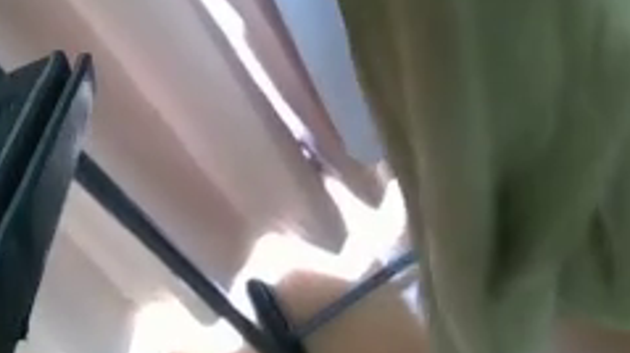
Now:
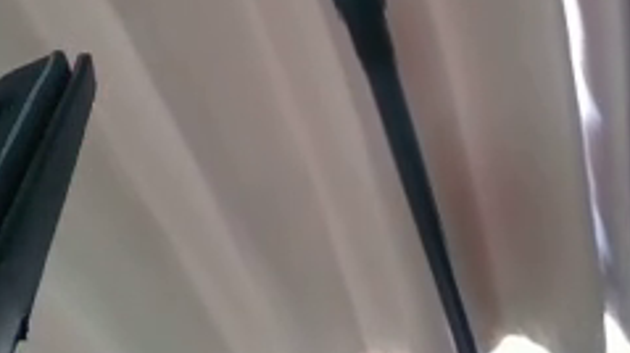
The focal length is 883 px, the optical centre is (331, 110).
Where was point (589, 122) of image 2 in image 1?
[231, 25]
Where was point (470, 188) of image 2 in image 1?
[161, 122]
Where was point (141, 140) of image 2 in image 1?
out of view
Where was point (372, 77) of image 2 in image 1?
out of view
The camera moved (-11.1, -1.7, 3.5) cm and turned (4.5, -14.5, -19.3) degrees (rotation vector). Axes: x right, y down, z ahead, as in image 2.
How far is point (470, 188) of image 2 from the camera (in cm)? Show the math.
Same point in image 1: (161, 122)
Lens distortion: small
With the camera's turn undone = (161, 122) rotated by (-4.5, 14.5, 19.3) degrees = (376, 171)
Shift in x = 376 - 470 = -94 px
Pixels from centre = 376 - 331 = 45 px
Depth = (focal length × move right - pixels from centre × move ahead) / shift = (883 × (-11.1) - 45 × 3.5) / (-94) = (-9801.3 - 157.5) / (-94) = -9958.8 / (-94) = 105.9 cm
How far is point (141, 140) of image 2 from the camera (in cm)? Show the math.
Same point in image 1: out of view, so can't triangulate
Depth ≈ 93.0 cm
